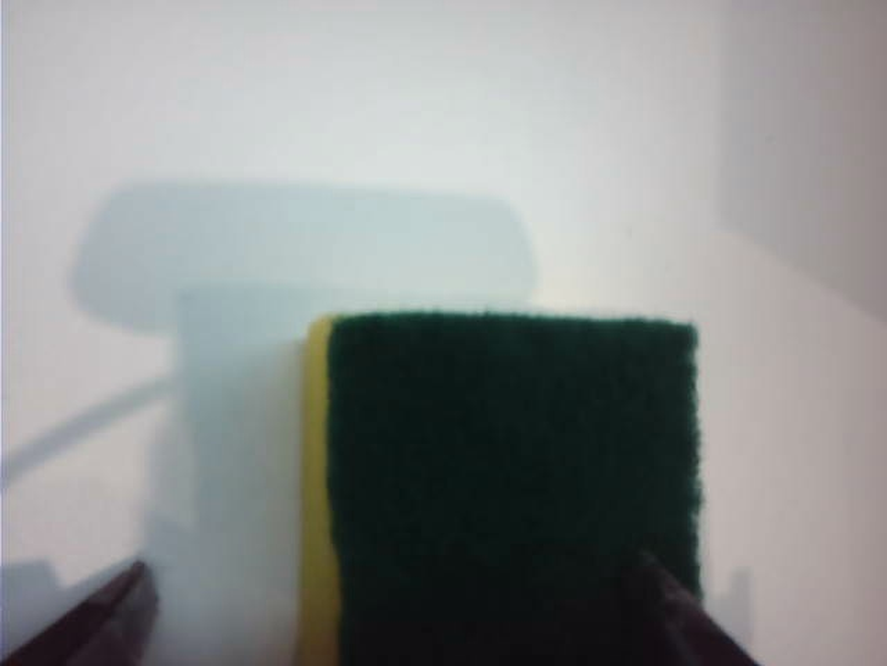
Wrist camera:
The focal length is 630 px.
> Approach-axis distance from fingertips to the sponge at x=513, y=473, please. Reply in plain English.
The approach depth from the fingertips to the sponge at x=513, y=473 is about 0.4 inches.
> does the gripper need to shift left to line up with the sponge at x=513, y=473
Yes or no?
No
